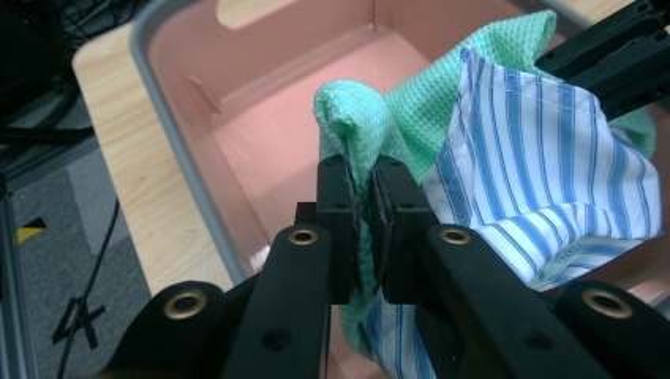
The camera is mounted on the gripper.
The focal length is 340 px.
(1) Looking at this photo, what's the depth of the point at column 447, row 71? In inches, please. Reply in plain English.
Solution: Somewhere near 5.1 inches.
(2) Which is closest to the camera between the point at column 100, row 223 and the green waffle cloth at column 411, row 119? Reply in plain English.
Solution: That would be the green waffle cloth at column 411, row 119.
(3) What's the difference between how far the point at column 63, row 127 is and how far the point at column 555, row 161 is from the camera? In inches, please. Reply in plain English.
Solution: Roughly 41.6 inches farther from the camera.
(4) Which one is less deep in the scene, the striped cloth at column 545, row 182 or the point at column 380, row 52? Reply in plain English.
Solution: The striped cloth at column 545, row 182 sits closer.
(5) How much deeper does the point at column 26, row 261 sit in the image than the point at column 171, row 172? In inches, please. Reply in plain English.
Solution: My estimate is 28.8 inches.
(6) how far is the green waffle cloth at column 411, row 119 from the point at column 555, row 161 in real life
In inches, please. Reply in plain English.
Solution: roughly 2.1 inches
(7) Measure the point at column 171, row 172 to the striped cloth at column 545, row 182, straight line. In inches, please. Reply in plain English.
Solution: About 9.5 inches.
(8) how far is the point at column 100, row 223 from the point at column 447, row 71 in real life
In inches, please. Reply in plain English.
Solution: Just about 45.5 inches.
